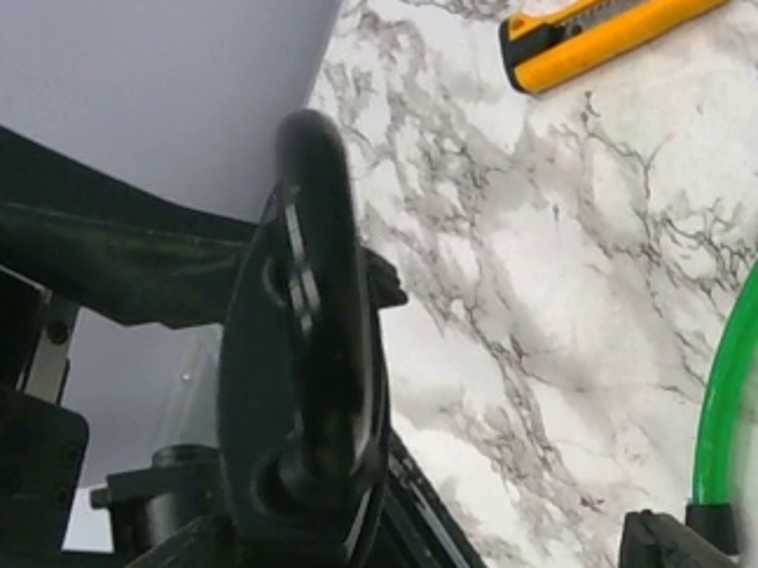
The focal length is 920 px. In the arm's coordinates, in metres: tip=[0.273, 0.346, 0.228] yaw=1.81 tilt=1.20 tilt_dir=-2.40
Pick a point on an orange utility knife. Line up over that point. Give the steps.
Orange utility knife: at (646, 1)
Going straight down, the gripper lands at: (434, 531)
Gap right in the image ≈ -0.112 m, after correcting for the viewing angle (in raw pixels, the point is right of the landing spot)
Gap up in the image ≈ 0.205 m
Image right, in the arm's axes = (cos(yaw), sin(yaw)) = (cos(1.81), sin(1.81)) = (-0.237, 0.972)
Image up, in the arm's axes = (-sin(yaw), cos(yaw)) = (-0.972, -0.237)
Move = gap right × image right + gap up × image up = -0.112 × (-0.237, 0.972) + 0.205 × (-0.972, -0.237) = (-0.173, -0.157) m
New position = tip + move = (0.273, 0.346) + (-0.173, -0.157) = (0.100, 0.189) m
Length of the move = √((-0.173)² + (-0.157)²) = 0.234 m
Already lined up (within 0.02 m)? 0.234 ≥ 0.02, so no
